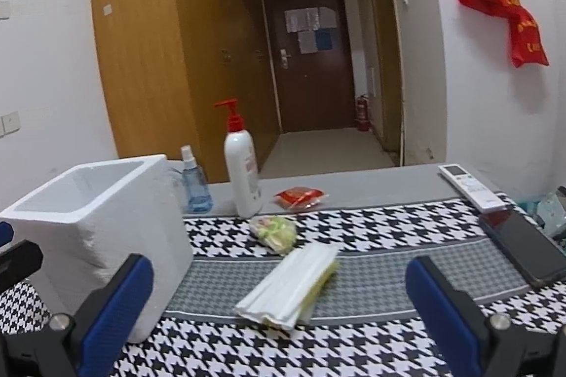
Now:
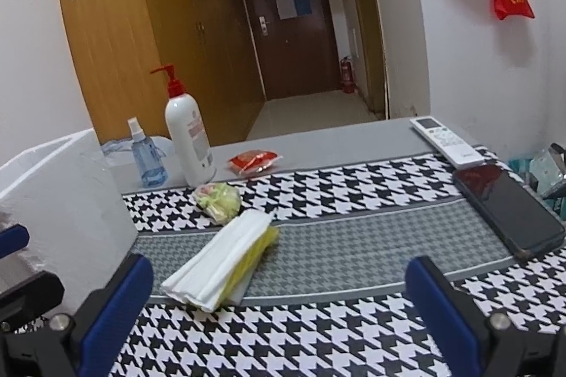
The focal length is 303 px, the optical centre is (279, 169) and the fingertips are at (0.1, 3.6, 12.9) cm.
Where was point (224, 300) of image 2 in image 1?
[297, 321]
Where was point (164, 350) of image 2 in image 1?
[241, 365]
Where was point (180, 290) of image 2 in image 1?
[258, 311]
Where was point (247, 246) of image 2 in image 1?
[317, 275]
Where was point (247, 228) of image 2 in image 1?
[314, 259]
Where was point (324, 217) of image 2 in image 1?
[373, 251]
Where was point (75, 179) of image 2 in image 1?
[148, 202]
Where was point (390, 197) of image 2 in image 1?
[427, 236]
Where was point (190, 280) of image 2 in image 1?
[266, 302]
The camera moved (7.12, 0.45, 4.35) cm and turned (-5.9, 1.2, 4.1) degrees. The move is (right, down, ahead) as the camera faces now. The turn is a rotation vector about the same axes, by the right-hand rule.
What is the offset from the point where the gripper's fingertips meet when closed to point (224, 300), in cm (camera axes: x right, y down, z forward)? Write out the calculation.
In image 1: (297, 321)
Lens distortion: too large to triangulate
Depth: about 25.6 cm
Right of the camera: about -5.0 cm
Down from the camera: about 12.0 cm
From the fingertips = (right, down, depth) - fingertips = (-5.0, 12.0, 25.6) - (0.1, 3.6, 12.9) = (-5.1, 8.4, 12.7) cm
Between the fingers? no
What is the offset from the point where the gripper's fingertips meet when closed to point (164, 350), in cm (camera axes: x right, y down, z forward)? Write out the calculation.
In image 1: (241, 365)
Lens distortion: too large to triangulate
Depth: about 21.6 cm
Right of the camera: about -10.0 cm
Down from the camera: about 15.8 cm
From the fingertips = (right, down, depth) - fingertips = (-10.0, 15.8, 21.6) - (0.1, 3.6, 12.9) = (-10.1, 12.2, 8.7) cm
Between the fingers? no
